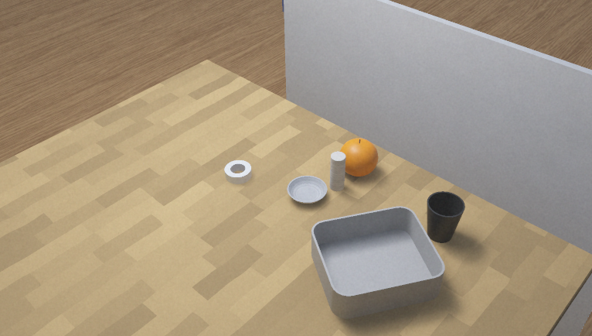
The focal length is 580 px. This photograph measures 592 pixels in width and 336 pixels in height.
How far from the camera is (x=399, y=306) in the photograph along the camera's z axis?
3.210 feet

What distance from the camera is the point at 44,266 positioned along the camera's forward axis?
41.68 inches

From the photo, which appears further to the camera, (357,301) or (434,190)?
(434,190)

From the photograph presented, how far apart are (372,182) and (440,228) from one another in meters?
0.209

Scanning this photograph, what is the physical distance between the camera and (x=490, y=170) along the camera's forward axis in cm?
154.8

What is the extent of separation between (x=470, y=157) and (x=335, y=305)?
0.781 meters

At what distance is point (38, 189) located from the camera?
1.219 metres

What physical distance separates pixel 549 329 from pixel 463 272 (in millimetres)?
165

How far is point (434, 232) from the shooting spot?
3.532ft

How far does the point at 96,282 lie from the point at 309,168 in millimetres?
488

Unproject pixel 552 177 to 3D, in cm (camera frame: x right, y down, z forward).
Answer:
(62.9, 2.4, 142.8)

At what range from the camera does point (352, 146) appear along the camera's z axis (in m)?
1.198

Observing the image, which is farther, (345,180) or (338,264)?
(345,180)

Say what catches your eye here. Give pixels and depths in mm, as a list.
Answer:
- cup (442, 224): 1050 mm
- cylinder (337, 171): 1167 mm
- bowl (307, 189): 1203 mm

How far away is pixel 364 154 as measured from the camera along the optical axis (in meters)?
1.188

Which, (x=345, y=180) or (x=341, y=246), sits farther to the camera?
(x=345, y=180)

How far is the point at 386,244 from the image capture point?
1086 millimetres

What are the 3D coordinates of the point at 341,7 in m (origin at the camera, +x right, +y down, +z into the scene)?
(0.126, -0.447, 1.628)
